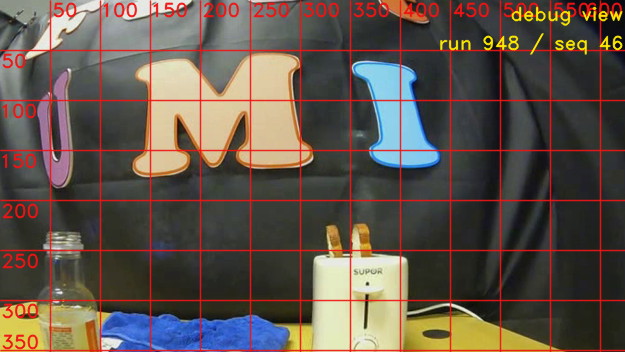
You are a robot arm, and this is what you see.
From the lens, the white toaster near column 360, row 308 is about 0.335 m away.
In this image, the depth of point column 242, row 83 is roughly 0.632 m.
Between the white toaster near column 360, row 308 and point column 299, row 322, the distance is 0.298 m.
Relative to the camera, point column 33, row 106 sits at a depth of 0.586 m.
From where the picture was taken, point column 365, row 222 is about 0.598 m away.
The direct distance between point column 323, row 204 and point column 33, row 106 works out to 0.907 m.
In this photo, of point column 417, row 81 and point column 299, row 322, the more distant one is point column 417, row 81.
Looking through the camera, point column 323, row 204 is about 0.600 m away.
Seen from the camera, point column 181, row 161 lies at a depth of 0.576 m.
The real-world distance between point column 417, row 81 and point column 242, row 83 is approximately 0.425 m.
